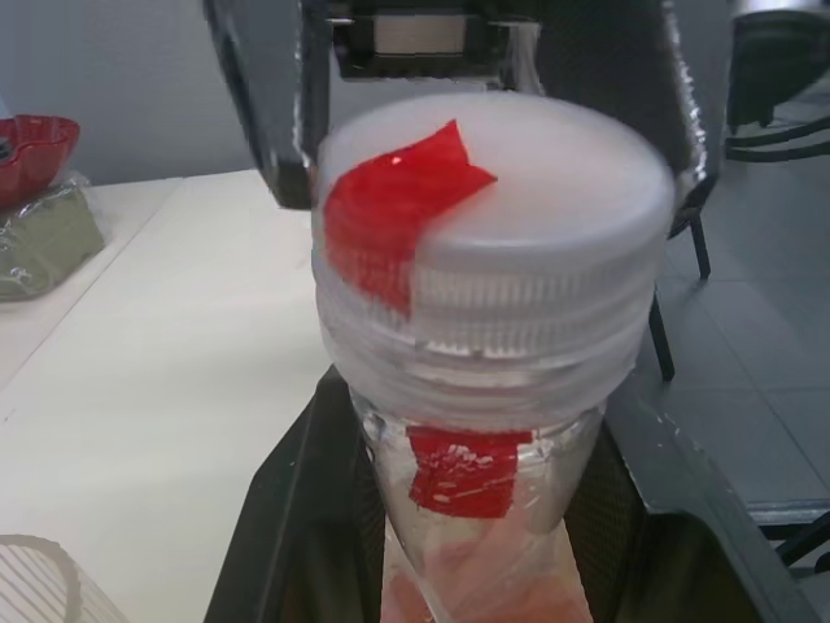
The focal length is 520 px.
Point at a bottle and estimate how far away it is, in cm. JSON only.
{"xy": [450, 275], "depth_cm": 5.0}
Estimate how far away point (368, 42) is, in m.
0.10
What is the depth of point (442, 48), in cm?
9.9
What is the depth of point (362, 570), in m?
0.06
